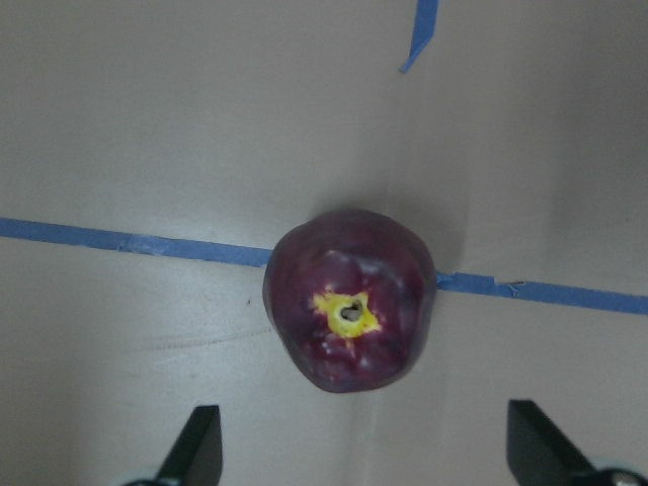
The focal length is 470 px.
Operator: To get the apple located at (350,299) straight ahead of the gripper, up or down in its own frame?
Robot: up
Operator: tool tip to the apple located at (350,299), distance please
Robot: approximately 1.5 inches
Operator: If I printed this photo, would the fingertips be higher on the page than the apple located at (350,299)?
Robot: no
